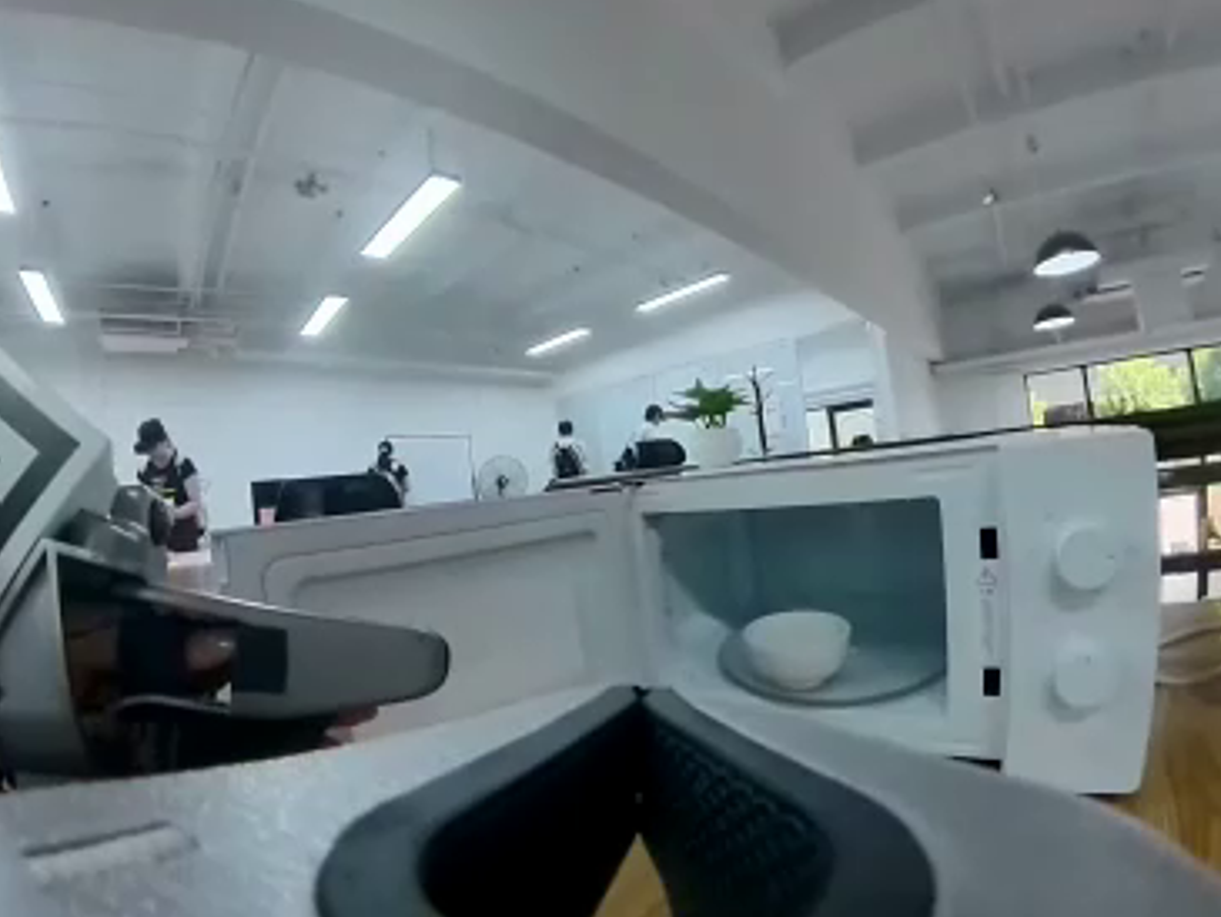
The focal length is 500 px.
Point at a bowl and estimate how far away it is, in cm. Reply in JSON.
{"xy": [797, 647], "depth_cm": 42.8}
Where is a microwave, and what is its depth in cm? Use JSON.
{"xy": [988, 570], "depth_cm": 31.4}
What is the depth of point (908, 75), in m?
2.805
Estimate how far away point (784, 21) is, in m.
2.575
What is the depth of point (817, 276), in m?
2.926
